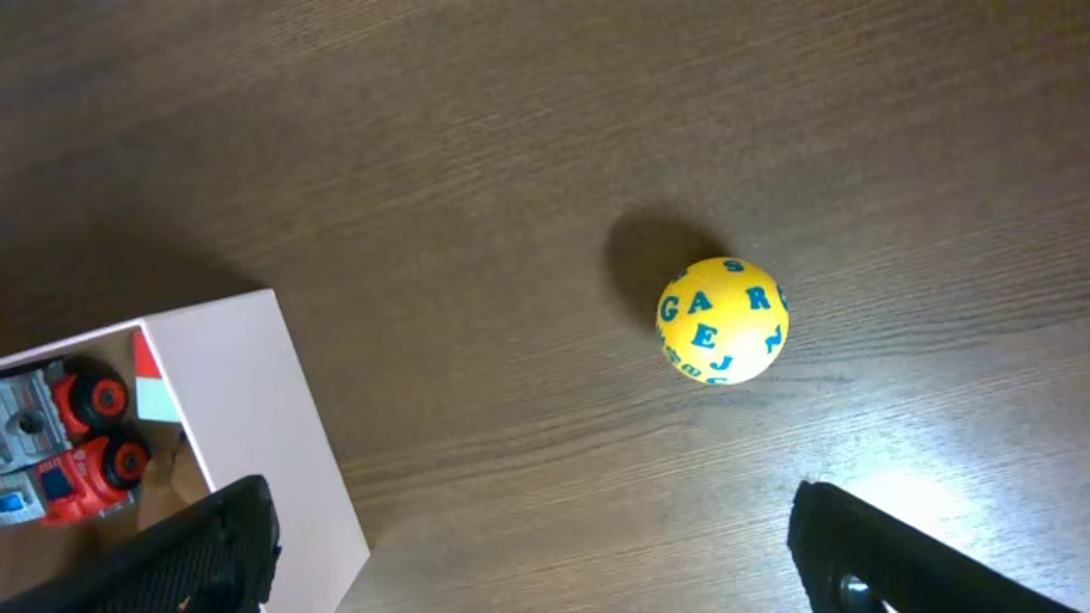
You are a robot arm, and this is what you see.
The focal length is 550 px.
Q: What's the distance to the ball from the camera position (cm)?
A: 26.1 cm
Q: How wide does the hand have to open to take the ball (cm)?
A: 6.2 cm
